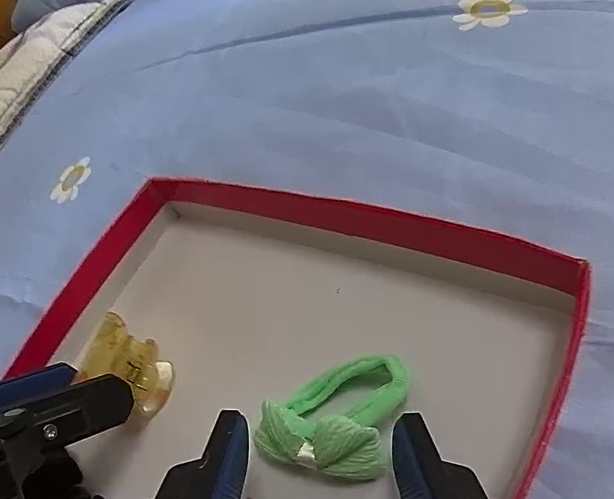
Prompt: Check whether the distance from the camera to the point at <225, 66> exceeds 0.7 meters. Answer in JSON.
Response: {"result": false}

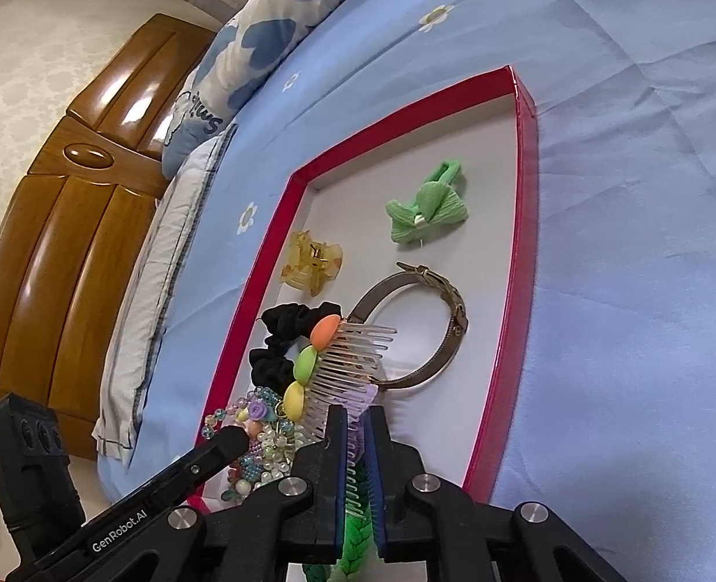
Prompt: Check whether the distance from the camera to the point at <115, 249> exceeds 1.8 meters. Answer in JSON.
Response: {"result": false}

